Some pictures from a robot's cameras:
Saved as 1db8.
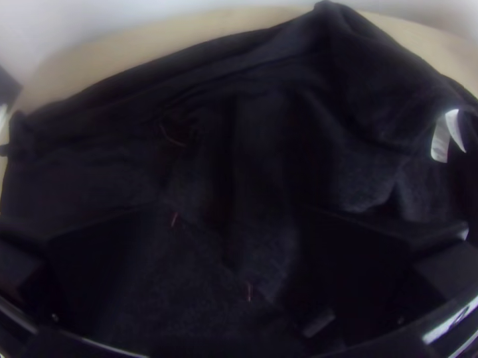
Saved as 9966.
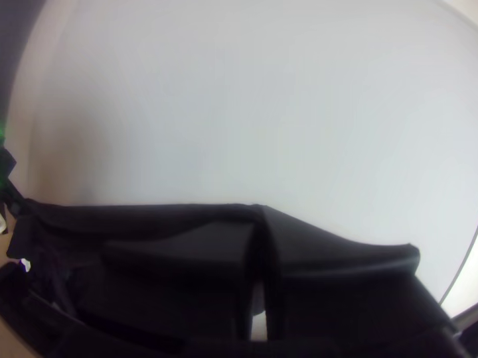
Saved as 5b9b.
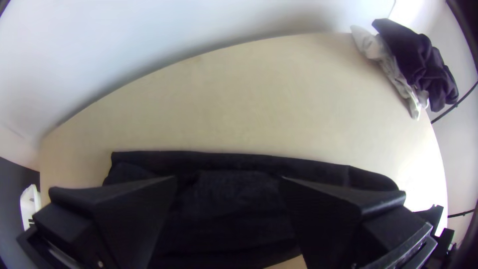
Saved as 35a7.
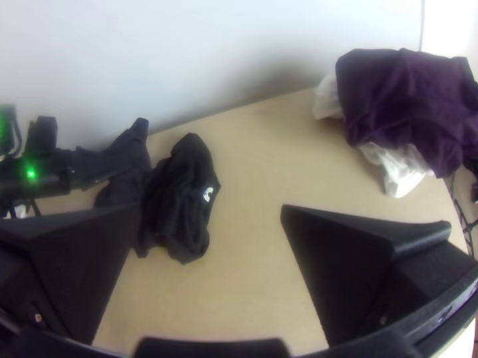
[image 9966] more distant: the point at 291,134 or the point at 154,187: The point at 154,187
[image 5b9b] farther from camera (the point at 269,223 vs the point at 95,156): The point at 95,156
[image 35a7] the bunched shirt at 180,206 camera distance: 38.0 centimeters
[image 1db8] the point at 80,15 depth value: 36.0 centimeters
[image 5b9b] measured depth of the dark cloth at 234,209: 21.5 centimeters
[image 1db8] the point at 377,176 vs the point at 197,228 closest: The point at 377,176
